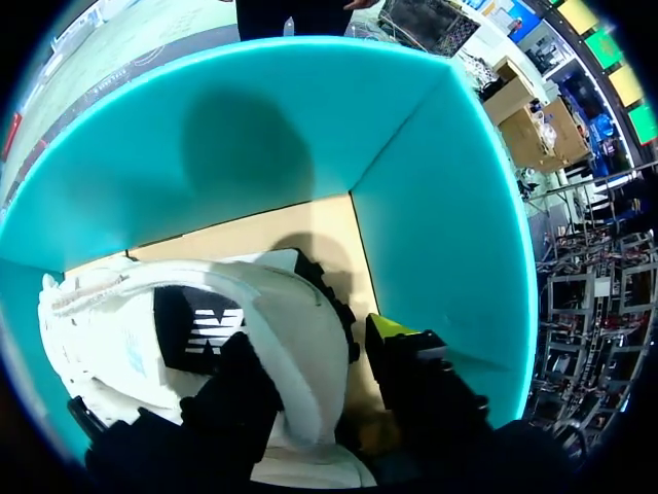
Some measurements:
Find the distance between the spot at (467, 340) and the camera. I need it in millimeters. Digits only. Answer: 76
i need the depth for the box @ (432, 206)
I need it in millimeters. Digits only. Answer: 88
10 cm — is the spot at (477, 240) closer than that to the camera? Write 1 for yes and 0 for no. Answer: 1
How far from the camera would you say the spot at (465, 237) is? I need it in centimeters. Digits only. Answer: 7.3
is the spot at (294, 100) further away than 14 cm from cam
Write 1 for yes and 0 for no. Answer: 0
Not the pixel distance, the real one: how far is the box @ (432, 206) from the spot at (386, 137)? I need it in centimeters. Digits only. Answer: 4.3
